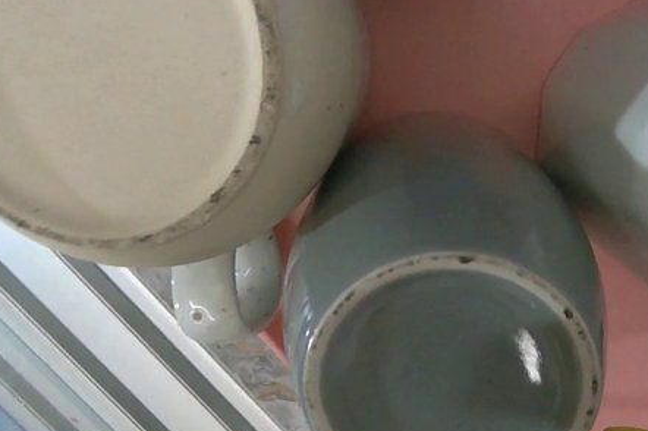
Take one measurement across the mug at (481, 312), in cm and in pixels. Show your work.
Physical span ≈ 5.9 cm
Endpoints: (285, 312), (603, 312)
Span in pixels = 603 − 285 = 318 px
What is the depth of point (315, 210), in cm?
12.8
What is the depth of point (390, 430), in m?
0.10
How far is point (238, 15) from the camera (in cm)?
9.2
